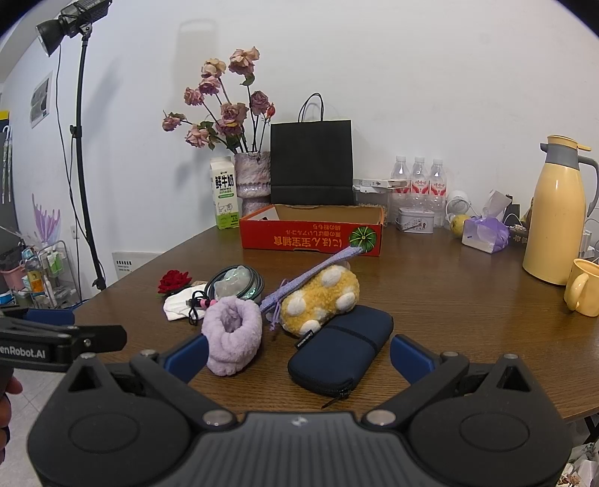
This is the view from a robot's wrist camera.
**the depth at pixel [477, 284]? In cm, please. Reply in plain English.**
Somewhere near 44.2 centimetres.

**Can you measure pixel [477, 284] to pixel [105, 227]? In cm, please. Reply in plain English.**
That's roughly 161.6 centimetres.

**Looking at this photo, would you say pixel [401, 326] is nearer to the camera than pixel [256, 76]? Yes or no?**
yes

